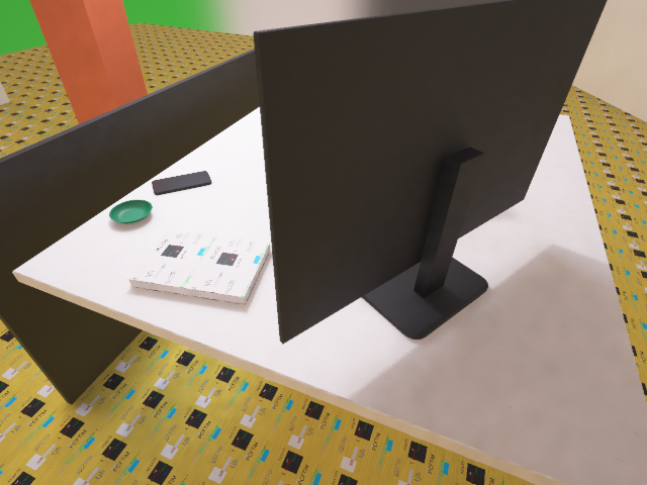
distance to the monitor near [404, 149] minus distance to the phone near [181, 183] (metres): -0.517
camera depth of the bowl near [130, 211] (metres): 0.891
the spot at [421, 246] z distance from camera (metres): 0.632
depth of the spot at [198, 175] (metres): 1.019
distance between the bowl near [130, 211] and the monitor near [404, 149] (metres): 0.694
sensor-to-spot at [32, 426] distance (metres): 1.107
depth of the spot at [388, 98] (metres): 0.404
